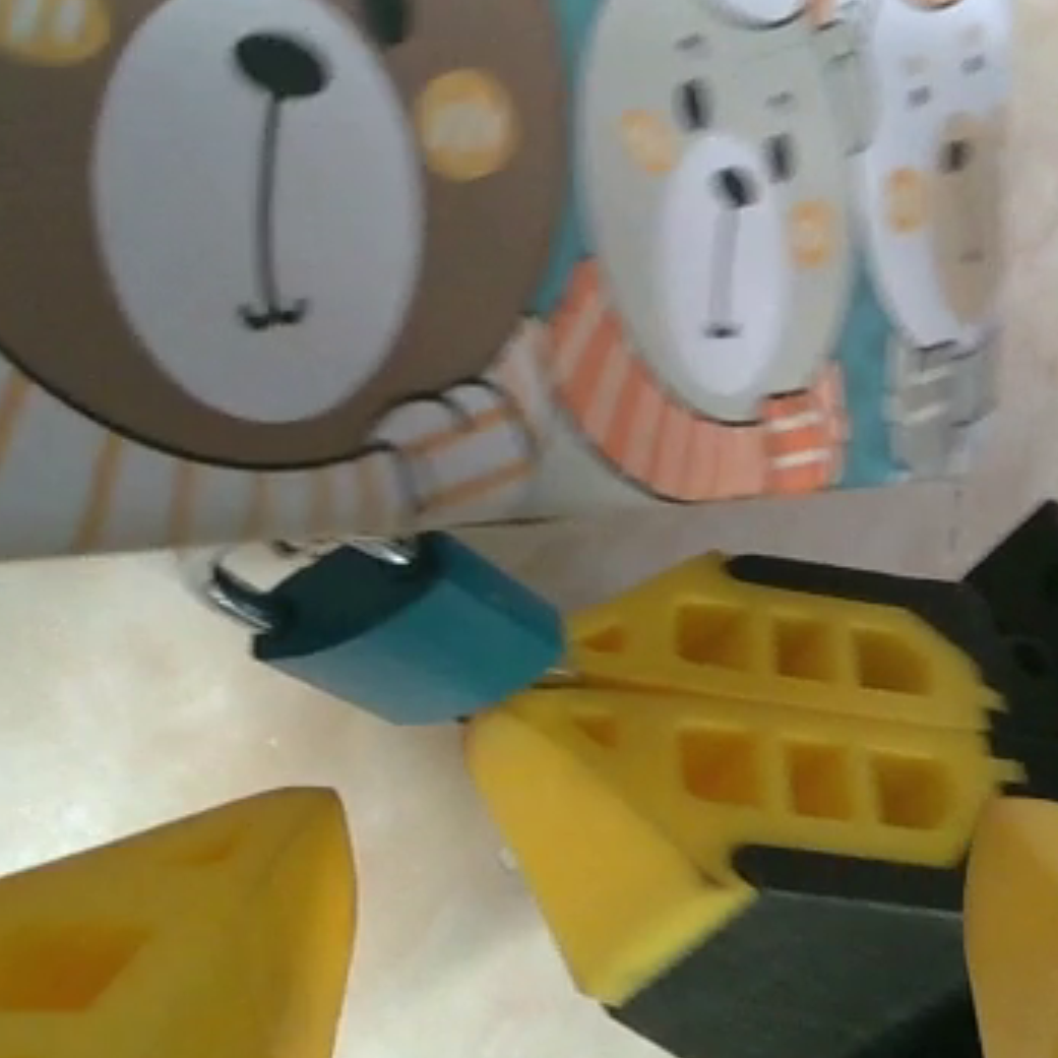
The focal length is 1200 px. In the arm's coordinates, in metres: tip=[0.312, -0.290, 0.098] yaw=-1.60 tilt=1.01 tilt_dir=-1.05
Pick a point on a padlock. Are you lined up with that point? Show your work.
Padlock: pixel (410, 629)
Going straight down, the gripper lands at: (119, 707)
Gap right in the picture ≈ 0.008 m
Gap up in the picture ≈ 0.012 m
Picture right, in the arm's axes = (cos(yaw), sin(yaw)) = (cos(-1.60), sin(-1.60)) = (-0.029, -1.000)
Picture up, in the arm's axes = (-sin(yaw), cos(yaw)) = (1.000, -0.029)
Move = gap right * picture right + gap up * picture up = 0.008 * (-0.029, -1.000) + 0.012 * (1.000, -0.029) = (0.012, -0.008) m
Goal = tip + move = (0.312, -0.290) + (0.012, -0.008) = (0.324, -0.298) m
Distance to move = sqrt(0.012^2 + (-0.008)^2) = 0.014 m
Lined up (within 0.02 m)? 0.014 < 0.02, so yes
